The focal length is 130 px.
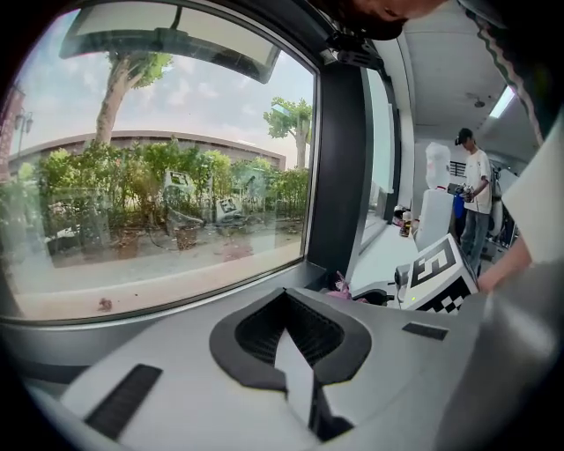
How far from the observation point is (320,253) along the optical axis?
0.33m

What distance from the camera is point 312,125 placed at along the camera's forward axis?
29.6 centimetres

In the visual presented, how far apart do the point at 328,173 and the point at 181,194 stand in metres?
0.29

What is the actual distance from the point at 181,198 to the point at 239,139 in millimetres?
134

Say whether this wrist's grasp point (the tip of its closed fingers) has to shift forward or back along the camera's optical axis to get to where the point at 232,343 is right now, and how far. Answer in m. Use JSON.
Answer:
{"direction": "back", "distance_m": 0.068}

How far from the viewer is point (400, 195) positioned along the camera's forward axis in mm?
1883

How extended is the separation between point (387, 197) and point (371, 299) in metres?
1.72

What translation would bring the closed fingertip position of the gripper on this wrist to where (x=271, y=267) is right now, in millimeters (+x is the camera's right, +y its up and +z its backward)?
(-35, -46, -193)

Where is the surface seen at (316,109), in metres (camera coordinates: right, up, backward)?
(0.088, 0.309, -0.283)

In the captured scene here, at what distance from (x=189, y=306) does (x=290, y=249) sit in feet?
0.82

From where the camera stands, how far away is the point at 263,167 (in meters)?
0.24

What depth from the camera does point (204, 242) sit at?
0.640 ft

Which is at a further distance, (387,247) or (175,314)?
(387,247)

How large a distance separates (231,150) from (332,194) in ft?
0.75

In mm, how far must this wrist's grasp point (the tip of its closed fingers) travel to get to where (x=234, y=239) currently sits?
159

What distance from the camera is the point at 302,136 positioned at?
289mm

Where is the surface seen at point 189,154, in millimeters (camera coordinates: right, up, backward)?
(-133, 101, -154)

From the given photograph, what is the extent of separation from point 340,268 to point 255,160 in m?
0.29

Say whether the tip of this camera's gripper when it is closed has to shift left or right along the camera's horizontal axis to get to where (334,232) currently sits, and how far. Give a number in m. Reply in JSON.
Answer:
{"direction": "right", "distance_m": 0.110}

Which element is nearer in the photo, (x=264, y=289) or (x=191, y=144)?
(x=191, y=144)

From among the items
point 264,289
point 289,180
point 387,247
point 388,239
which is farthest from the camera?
point 388,239

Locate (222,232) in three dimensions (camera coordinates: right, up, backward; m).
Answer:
(-0.104, -0.013, -0.215)

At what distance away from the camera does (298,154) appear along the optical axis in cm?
29.2

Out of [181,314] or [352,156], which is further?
[352,156]

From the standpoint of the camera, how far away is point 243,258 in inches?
9.94

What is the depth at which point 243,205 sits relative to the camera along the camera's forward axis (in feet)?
0.76

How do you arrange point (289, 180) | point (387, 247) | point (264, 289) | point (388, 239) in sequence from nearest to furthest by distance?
point (264, 289), point (289, 180), point (387, 247), point (388, 239)
